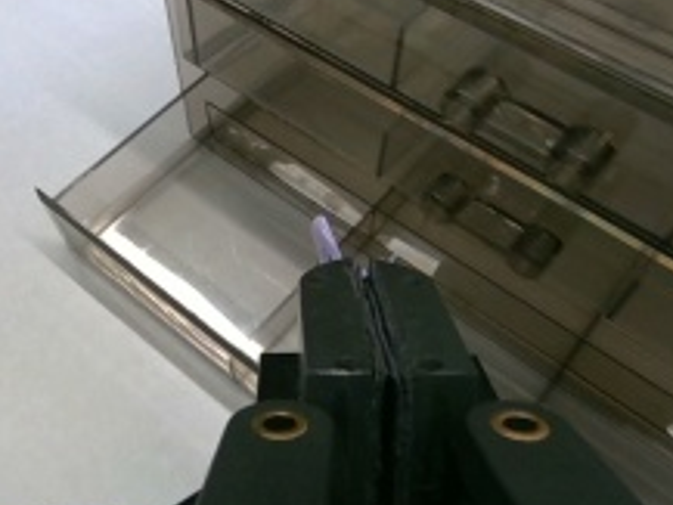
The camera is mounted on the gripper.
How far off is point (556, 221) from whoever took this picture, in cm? About 16.1 centimetres.
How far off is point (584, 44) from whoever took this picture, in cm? About 13.0 centimetres.
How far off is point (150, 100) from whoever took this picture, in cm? About 26.3 centimetres.
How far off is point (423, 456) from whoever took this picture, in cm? About 7.6 centimetres.
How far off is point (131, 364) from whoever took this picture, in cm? About 20.0 centimetres.
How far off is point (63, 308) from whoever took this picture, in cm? About 21.0 centimetres.
